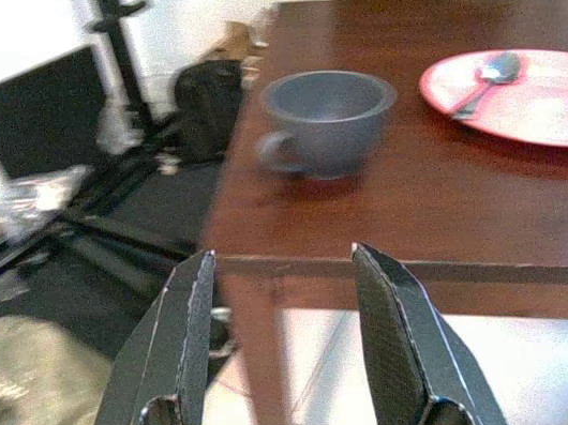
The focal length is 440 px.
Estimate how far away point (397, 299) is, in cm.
8.3
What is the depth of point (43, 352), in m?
0.61
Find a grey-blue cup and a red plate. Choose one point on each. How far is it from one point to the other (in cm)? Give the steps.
Grey-blue cup: at (318, 147), depth: about 34.0 cm
Red plate: at (508, 108), depth: about 43.0 cm
Gap across the image: about 21.0 cm
Depth gap = 43.0 - 34.0 = 9.0 cm
Straight-line distance = sqrt(gap across the image^2 + depth gap^2) = sqrt(21.0^2 + 9.0^2) = 22.8 cm
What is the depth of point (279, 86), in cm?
37.8
